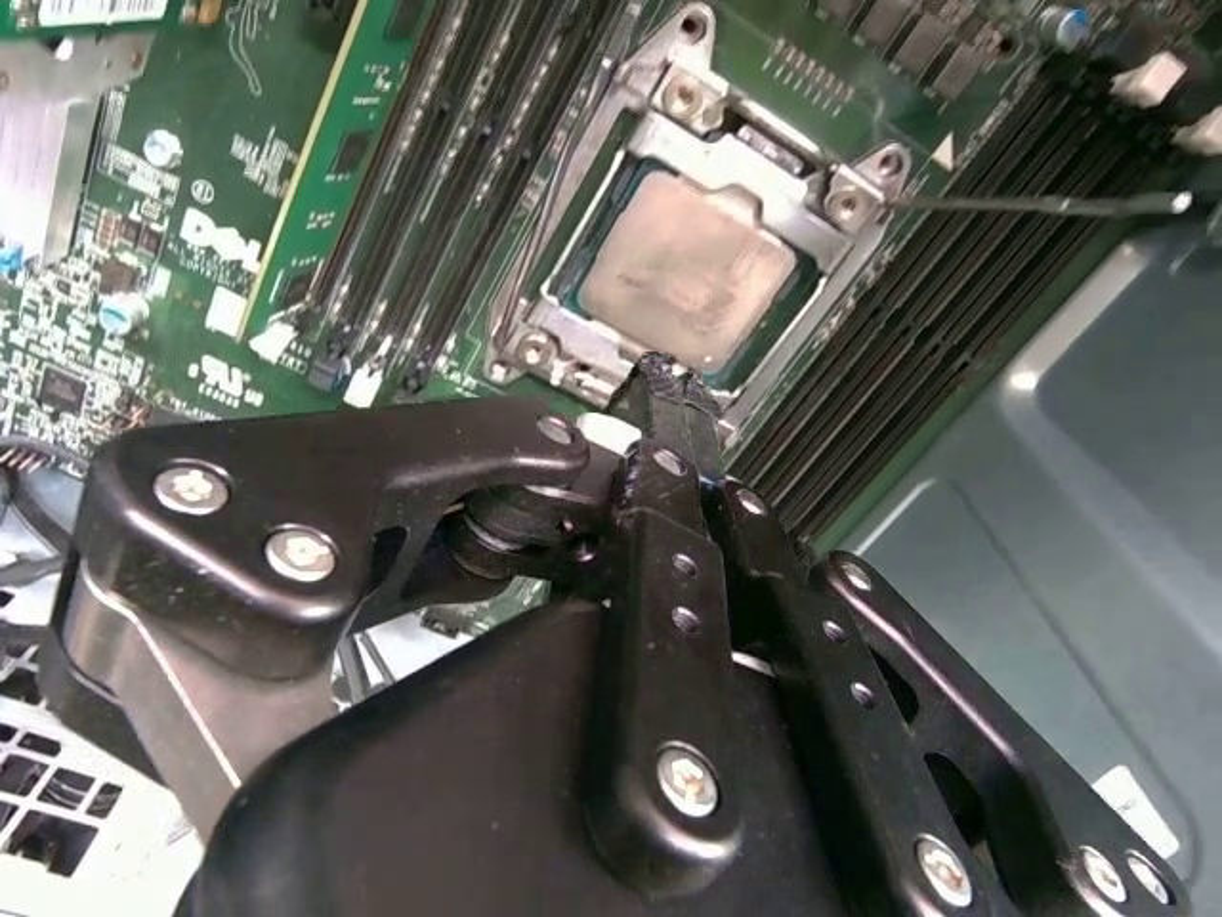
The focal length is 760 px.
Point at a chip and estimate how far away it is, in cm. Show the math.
Pixel: (62, 390)
Edge pixels: (40, 383), (85, 398)
Apparent size = sqrt((85 - 40)^2 + (398 - 383)^2) = 47 px
Actual size ≈ 1.2 cm
Depth = focal length * actual size / apparent size = 760 * 1.2 / 47 = 19.4 cm
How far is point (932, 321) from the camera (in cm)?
19.8
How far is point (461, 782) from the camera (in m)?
0.060
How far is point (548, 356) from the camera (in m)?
0.195
